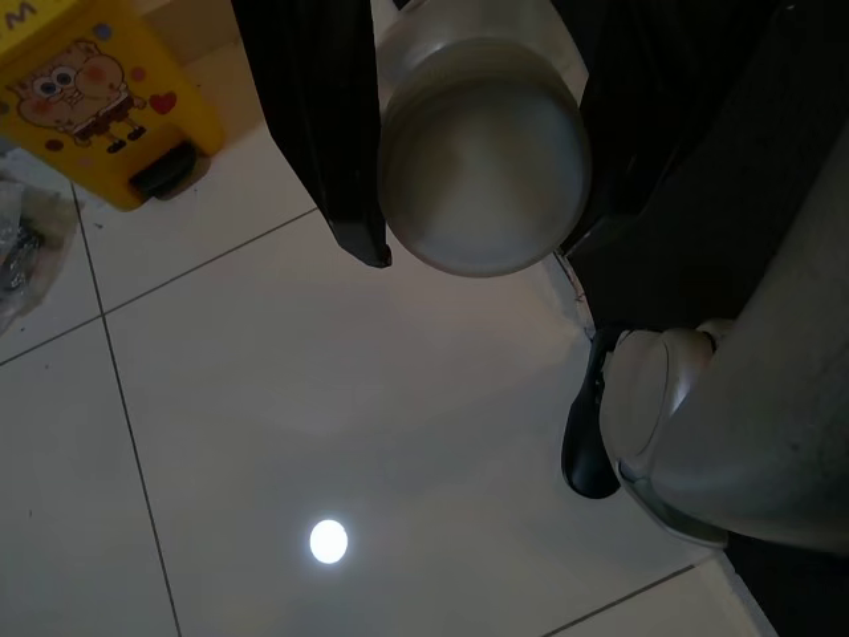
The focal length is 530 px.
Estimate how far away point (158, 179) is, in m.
0.68
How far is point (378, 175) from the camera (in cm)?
8.5
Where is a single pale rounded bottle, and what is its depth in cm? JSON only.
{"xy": [483, 166], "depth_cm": 8.3}
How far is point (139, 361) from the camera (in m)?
0.67
